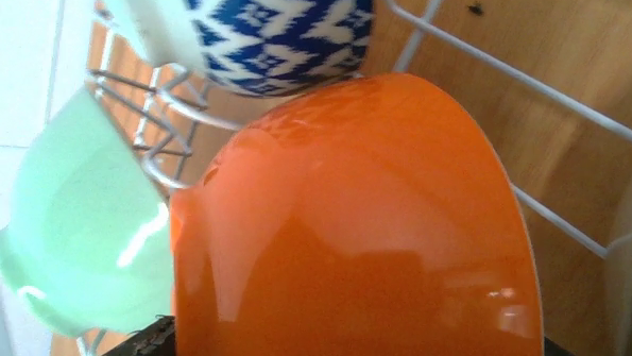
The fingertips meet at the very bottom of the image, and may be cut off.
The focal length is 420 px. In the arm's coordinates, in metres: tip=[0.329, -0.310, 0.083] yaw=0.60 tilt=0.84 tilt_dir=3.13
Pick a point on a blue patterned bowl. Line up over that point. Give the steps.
Blue patterned bowl: pixel (270, 18)
Where the gripper would land: (339, 340)
Gap right in the picture ≈ -0.022 m
Gap up in the picture ≈ 0.079 m
Picture right, in the arm's axes = (cos(yaw), sin(yaw)) = (cos(0.60), sin(0.60)) = (0.825, 0.565)
Picture up, in the arm's axes = (-sin(yaw), cos(yaw)) = (-0.565, 0.825)
Move = gap right × picture right + gap up × picture up = -0.022 × (0.825, 0.565) + 0.079 × (-0.565, 0.825) = (-0.063, 0.053) m
Target = tip + move = (0.329, -0.310) + (-0.063, 0.053) = (0.266, -0.257) m
Length of the move = √((-0.063)² + 0.053²) = 0.082 m
Lined up to begin with (within 0.02 m)? 0.082 ≥ 0.02, so no
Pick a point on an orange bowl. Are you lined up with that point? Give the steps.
Orange bowl: pixel (357, 289)
Where the gripper would land: (339, 340)
Gap right in the picture ≈ 0.018 m
Gap up in the picture ≈ 0.018 m
Picture right, in the arm's axes = (cos(yaw), sin(yaw)) = (cos(0.60), sin(0.60)) = (0.825, 0.565)
Picture up, in the arm's axes = (-sin(yaw), cos(yaw)) = (-0.565, 0.825)
Move = gap right × picture right + gap up × picture up = 0.018 × (0.825, 0.565) + 0.018 × (-0.565, 0.825) = (0.005, 0.025) m
Target = tip + move = (0.329, -0.310) + (0.005, 0.025) = (0.334, -0.285) m
Length of the move = √(0.005² + 0.025²) = 0.025 m
Lined up (within 0.02 m)? 0.025 ≥ 0.02, so no
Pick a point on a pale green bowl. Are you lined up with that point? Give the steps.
Pale green bowl: pixel (86, 257)
Where the gripper would land: (339, 340)
Gap right in the picture ≈ -0.094 m
Gap up in the picture ≈ 0.011 m
Picture right, in the arm's axes = (cos(yaw), sin(yaw)) = (cos(0.60), sin(0.60)) = (0.825, 0.565)
Picture up, in the arm's axes = (-sin(yaw), cos(yaw)) = (-0.565, 0.825)
Move = gap right × picture right + gap up × picture up = -0.094 × (0.825, 0.565) + 0.011 × (-0.565, 0.825) = (-0.084, -0.044) m
Target = tip + move = (0.329, -0.310) + (-0.084, -0.044) = (0.245, -0.354) m
Length of the move = √((-0.084)² + (-0.044)²) = 0.095 m
Lined up (within 0.02 m)? 0.095 ≥ 0.02, so no
